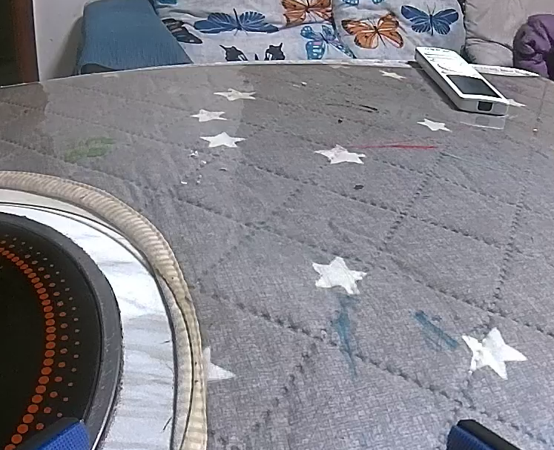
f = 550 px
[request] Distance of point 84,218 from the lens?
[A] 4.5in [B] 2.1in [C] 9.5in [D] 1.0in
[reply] [C]
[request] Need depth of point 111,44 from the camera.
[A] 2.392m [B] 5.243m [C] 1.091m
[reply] [C]
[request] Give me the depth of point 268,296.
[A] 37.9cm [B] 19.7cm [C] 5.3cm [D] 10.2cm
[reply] [B]
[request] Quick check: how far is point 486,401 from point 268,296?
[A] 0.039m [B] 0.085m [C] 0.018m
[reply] [B]
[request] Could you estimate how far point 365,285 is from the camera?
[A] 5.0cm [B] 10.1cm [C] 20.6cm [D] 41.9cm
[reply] [C]
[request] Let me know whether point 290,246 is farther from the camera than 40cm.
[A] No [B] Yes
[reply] [A]
